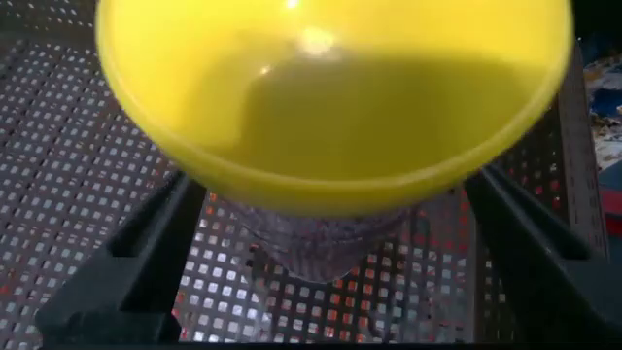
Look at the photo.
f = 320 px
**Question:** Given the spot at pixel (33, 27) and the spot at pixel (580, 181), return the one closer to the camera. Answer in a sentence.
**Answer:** In the depth comparison of the spot at pixel (33, 27) and the spot at pixel (580, 181), the closer one is the spot at pixel (580, 181).

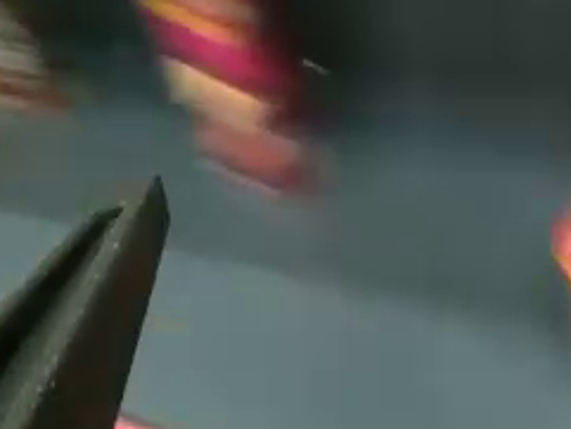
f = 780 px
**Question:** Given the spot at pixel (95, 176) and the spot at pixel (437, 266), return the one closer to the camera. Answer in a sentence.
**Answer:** In the depth comparison of the spot at pixel (95, 176) and the spot at pixel (437, 266), the closer one is the spot at pixel (437, 266).

